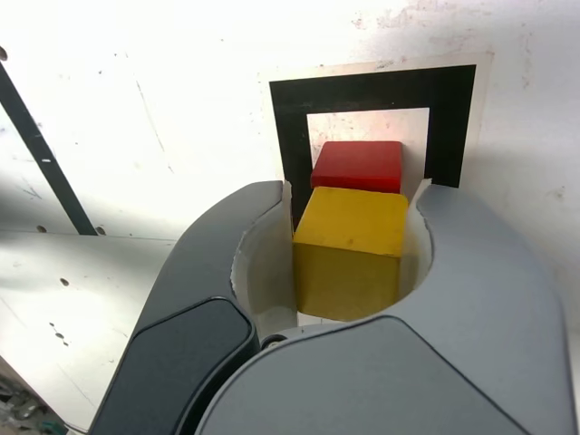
The distance between the camera and pixel (361, 170) comes out to 0.163 m.
Pixel (74, 219) sits 0.287 m from the camera.
Checking pixel (57, 248) against pixel (227, 149), the farther from the camera turns out to be pixel (57, 248).
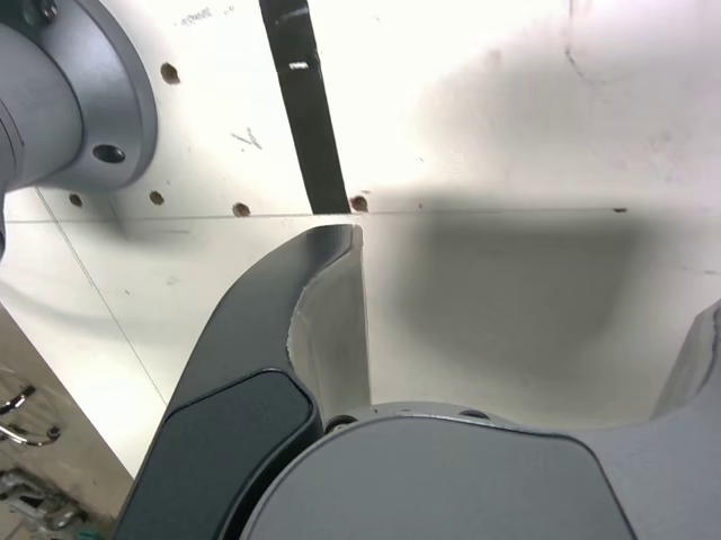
The distance between the camera and pixel (608, 21) comes out to 0.146 m.
Pixel (175, 150) sits 0.219 m from the camera.
Checking pixel (165, 404) against pixel (434, 129), the farther from the camera turns out to be pixel (165, 404).
